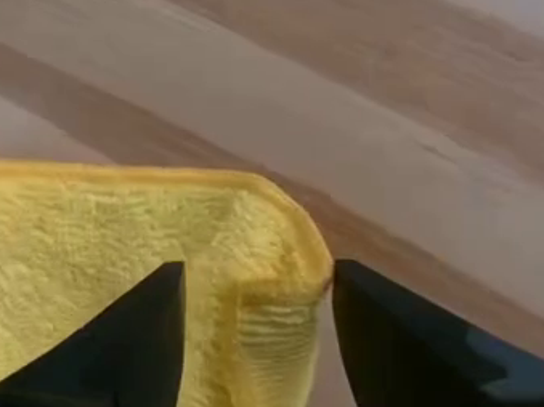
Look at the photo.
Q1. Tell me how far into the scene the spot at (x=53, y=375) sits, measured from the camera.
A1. 59 millimetres

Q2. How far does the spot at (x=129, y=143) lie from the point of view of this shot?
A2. 137 millimetres

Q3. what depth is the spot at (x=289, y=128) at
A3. 134 millimetres

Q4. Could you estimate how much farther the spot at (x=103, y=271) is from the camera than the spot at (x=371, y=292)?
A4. 39 millimetres

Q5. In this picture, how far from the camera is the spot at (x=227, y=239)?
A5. 127 millimetres

